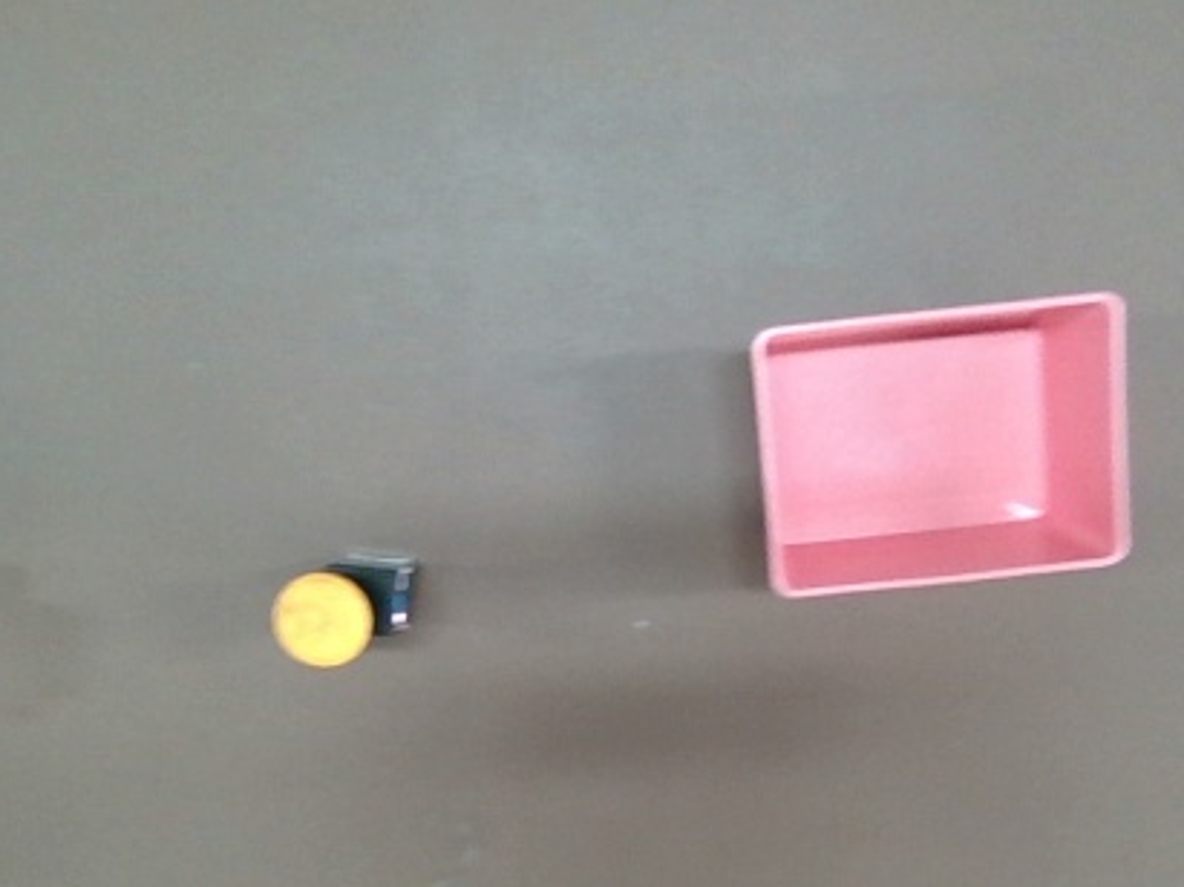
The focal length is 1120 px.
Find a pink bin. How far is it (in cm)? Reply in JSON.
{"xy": [946, 444], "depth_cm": 51.1}
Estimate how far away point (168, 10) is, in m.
0.481
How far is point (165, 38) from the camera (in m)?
0.483
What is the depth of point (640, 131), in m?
0.488
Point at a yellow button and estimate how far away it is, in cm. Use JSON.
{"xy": [318, 617], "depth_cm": 41.9}
